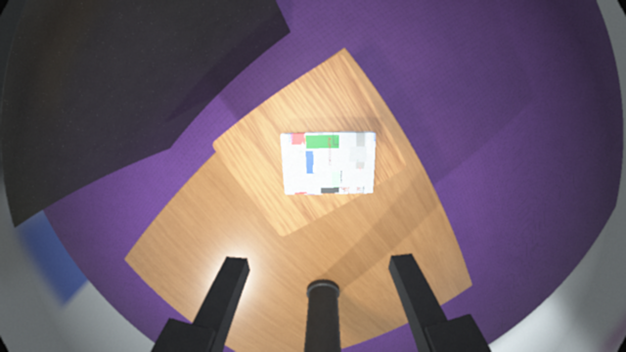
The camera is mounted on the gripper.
what is distance of the book seen at [328, 162] to the camera
I need it in centimetres. Roughly is fine. Answer: 41
If you measured straight from the book seen at [328, 162] to the point at [369, 259] with a ruler, what would you get? I need it in centimetres. Roughly is fine. Answer: 27
How far off is the point at [337, 146] from whoever took this picture? I need it in centimetres. Roughly is fine. Answer: 40
depth from camera for the point at [145, 74]
I need it in centimetres. Roughly is fine. Answer: 46
